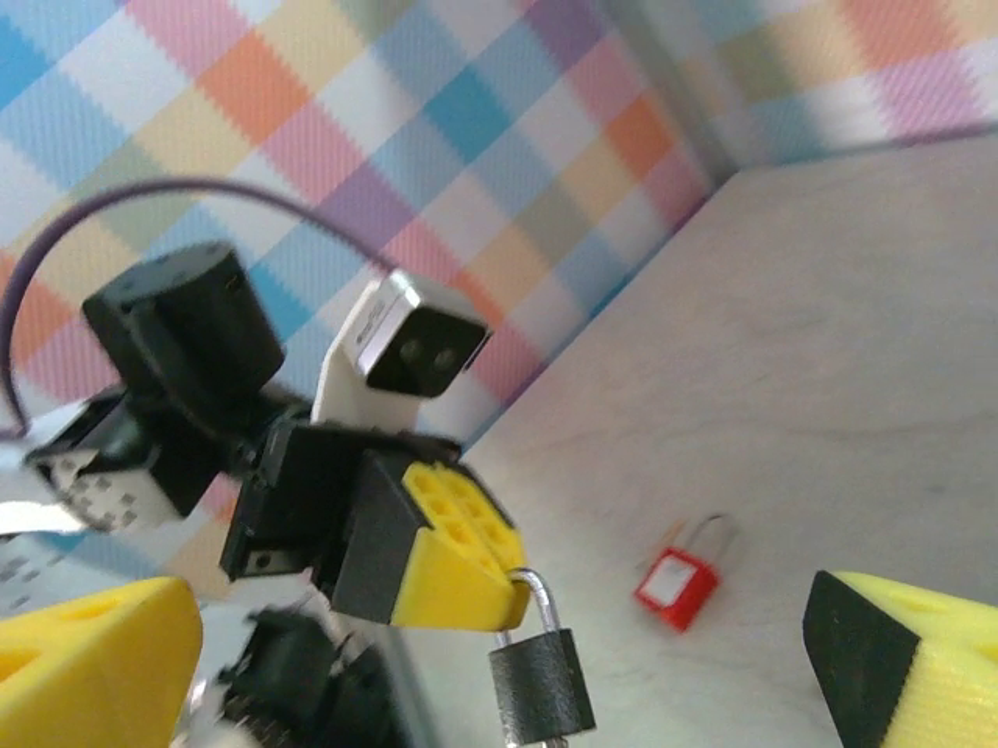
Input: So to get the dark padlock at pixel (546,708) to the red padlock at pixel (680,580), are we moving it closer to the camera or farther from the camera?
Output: farther
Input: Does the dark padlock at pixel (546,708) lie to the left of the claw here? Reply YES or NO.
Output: NO.
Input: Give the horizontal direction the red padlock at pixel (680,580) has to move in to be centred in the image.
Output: left
